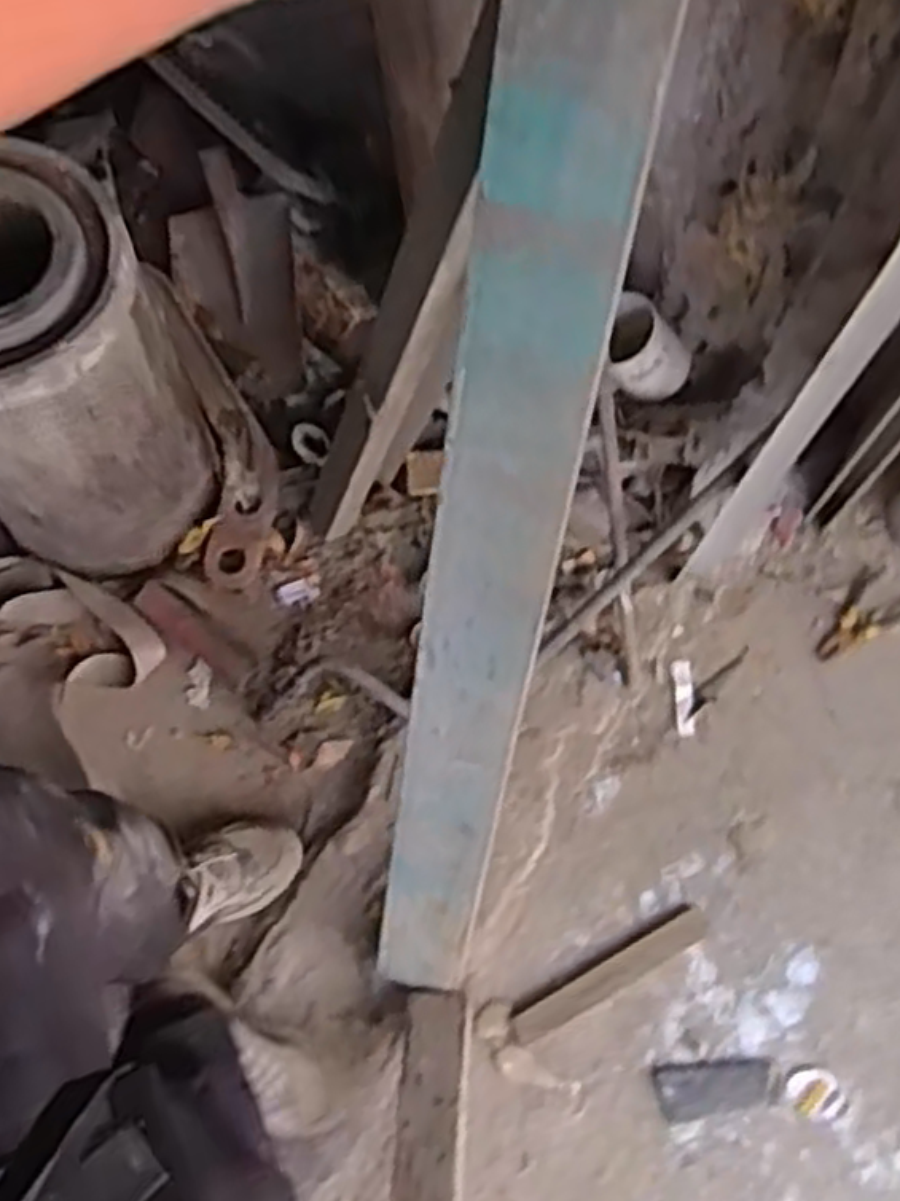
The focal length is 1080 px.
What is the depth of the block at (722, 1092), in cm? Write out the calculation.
Edges: (653, 1095), (780, 1085)
Real size ≈ 15.1 cm
Size in the image = √((780 − 653)² + (1095 − 1085)²) = 127 px
Depth = focal length × real size ÷ size in the image = 1080 × 15.1 ÷ 127 = 128.4 cm
